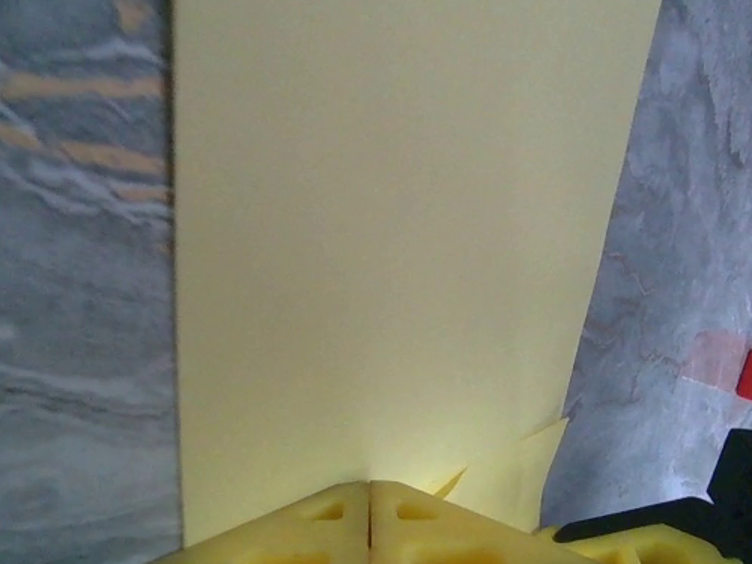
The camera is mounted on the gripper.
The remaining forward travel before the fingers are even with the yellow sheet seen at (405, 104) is 1.0 cm.
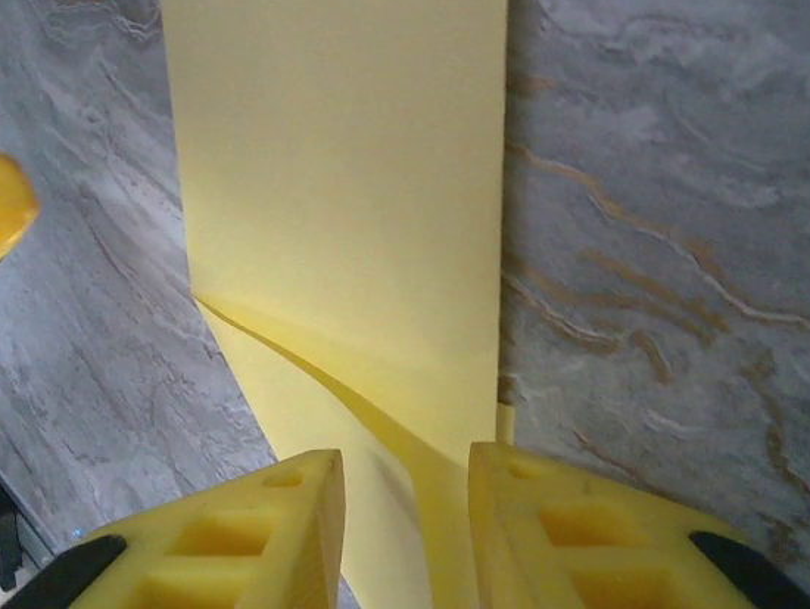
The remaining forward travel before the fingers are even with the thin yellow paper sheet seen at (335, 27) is 4.8 cm.
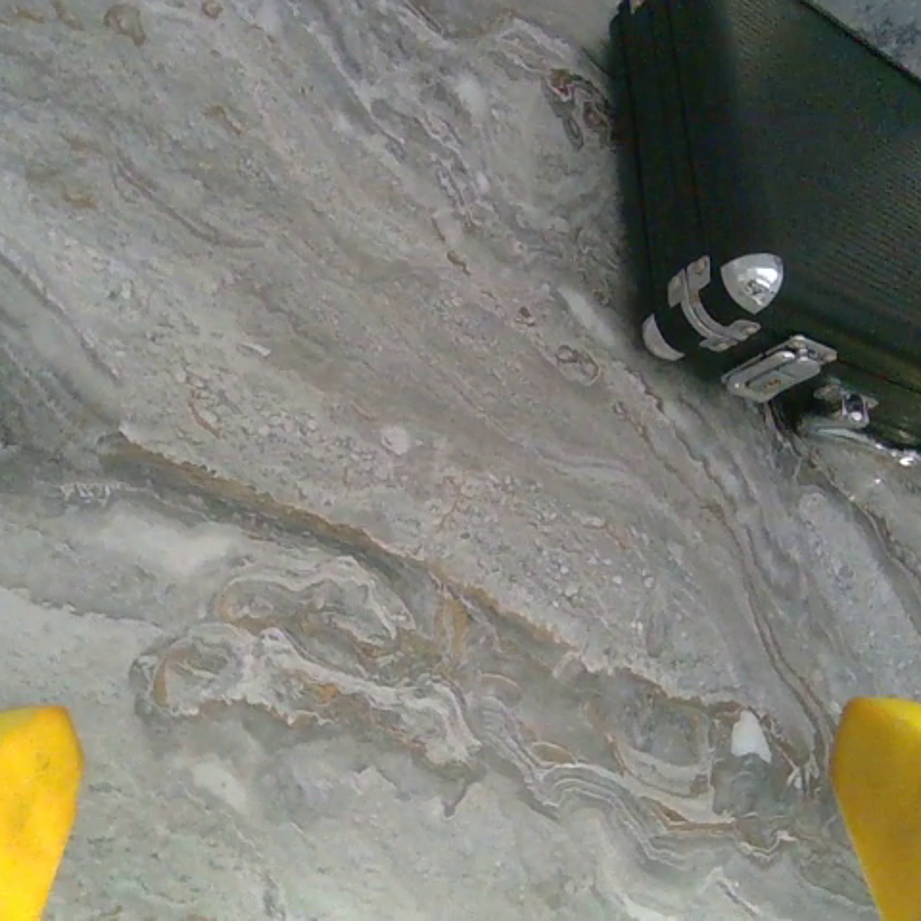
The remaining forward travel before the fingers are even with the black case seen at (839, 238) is 24.7 cm.
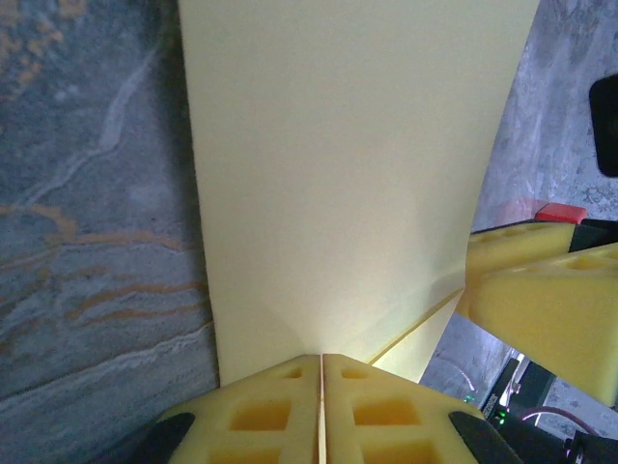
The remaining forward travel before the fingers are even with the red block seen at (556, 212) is 22.3 cm.
